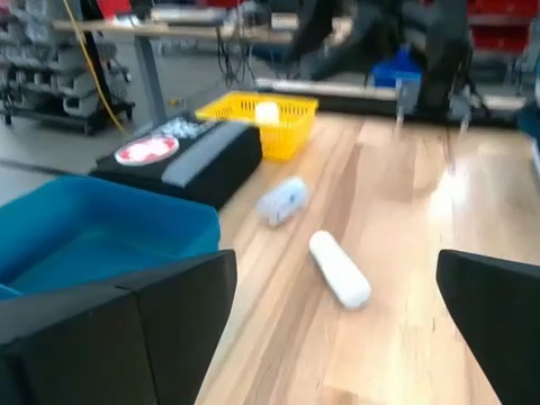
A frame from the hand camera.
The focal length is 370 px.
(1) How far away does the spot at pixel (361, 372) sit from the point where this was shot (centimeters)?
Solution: Looks like 24.6 centimeters.
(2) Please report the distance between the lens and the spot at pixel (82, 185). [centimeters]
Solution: 37.5 centimeters.
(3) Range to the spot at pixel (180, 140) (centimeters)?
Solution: Depth: 43.3 centimeters.
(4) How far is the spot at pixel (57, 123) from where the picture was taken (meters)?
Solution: I'd estimate 3.003 meters.
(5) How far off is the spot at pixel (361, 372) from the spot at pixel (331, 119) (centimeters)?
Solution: 48.5 centimeters or so.
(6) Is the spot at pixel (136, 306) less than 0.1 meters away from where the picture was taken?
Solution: yes
